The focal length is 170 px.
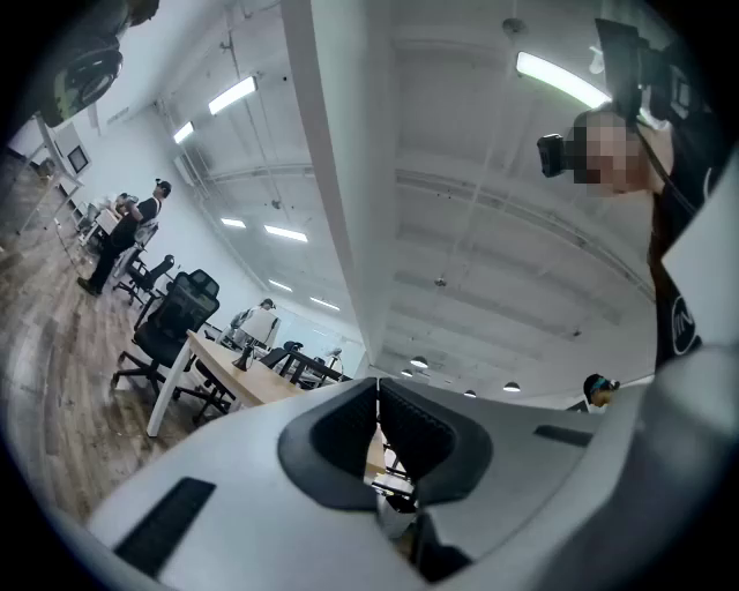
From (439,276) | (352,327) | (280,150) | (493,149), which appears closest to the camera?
(493,149)

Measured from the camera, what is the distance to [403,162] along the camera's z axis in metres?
1.950

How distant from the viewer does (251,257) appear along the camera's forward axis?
593.8 cm

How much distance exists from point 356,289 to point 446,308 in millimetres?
2877

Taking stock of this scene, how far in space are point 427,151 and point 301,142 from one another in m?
1.990

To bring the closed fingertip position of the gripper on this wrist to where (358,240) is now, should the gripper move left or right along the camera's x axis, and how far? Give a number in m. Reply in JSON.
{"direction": "left", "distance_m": 0.151}

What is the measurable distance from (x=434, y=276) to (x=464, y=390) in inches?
239.76

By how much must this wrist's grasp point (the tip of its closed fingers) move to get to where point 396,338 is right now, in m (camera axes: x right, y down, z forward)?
(1.062, 1.821, 7.048)

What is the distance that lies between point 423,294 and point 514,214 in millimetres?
2813

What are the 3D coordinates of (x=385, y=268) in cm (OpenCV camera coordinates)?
(27.5, -51.2, 340.6)

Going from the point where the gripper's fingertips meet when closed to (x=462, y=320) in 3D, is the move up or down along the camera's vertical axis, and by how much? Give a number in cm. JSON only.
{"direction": "down", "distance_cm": 66.8}

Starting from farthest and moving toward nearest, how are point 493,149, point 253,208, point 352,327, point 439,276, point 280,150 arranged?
point 352,327, point 253,208, point 439,276, point 280,150, point 493,149

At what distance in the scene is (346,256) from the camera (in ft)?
6.569

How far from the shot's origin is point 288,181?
3040mm

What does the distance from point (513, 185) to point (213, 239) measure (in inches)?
293.80

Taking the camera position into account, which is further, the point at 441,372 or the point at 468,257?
the point at 441,372

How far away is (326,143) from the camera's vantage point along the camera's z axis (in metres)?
0.975

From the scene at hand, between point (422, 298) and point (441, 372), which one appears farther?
point (441, 372)

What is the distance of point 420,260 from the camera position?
11.251 ft

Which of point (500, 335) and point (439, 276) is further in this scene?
point (500, 335)

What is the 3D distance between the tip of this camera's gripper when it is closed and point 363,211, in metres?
1.917

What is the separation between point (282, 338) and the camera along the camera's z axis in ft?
19.877

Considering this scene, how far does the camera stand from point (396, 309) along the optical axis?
18.016 feet

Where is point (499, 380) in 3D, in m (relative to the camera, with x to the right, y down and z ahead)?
(5.198, 3.501, 5.728)

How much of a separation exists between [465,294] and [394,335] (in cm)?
393.3

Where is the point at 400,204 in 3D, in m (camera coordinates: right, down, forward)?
(0.466, -1.442, 2.612)

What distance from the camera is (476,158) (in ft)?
5.055
